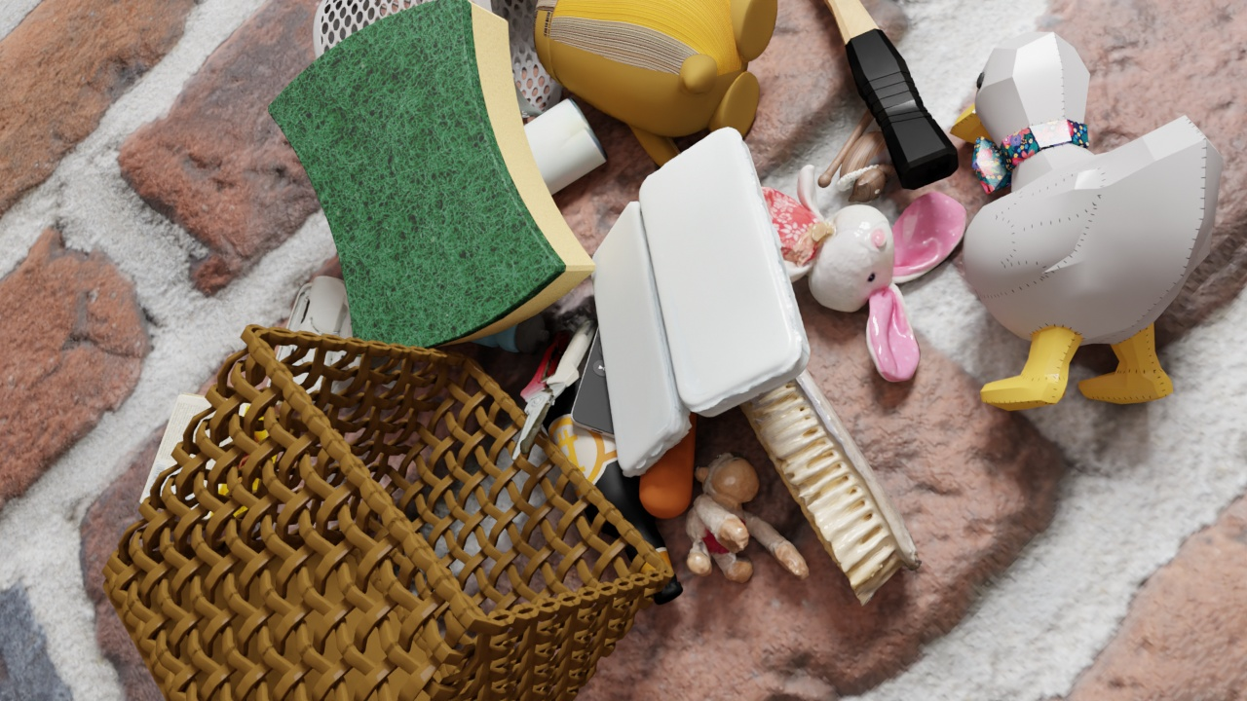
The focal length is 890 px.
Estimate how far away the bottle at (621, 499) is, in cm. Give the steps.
Edges: (557, 398), (679, 595)
Physical size ≈ 17.9 cm
Size in pixels = √((679 - 557)² + (595 - 398)²) = 232 px
Depth = focal length × physical size / size in pixels = 890 × 17.9 / 232 = 68.7 cm
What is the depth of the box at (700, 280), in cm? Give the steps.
Edges: (731, 129), (626, 475)
Physical size ≈ 25.7 cm
Size in pixels = √((731 - 626)² + (475 - 129)²) = 362 px
Depth = focal length × physical size / size in pixels = 890 × 25.7 / 362 = 63.2 cm
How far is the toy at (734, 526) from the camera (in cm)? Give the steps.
Edges: (741, 457), (741, 582)
Physical size ≈ 9.3 cm
Size in pixels = 582 - 457 = 125 px
Depth = focal length × physical size / size in pixels = 890 × 9.3 / 125 = 66.2 cm
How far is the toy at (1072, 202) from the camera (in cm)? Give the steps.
Edges: (1053, 33), (1025, 409)
Physical size ≈ 25.2 cm
Size in pixels = √((1053 - 1025)² + (409 - 33)²) = 377 px
Depth = focal length × physical size / size in pixels = 890 × 25.2 / 377 = 59.5 cm
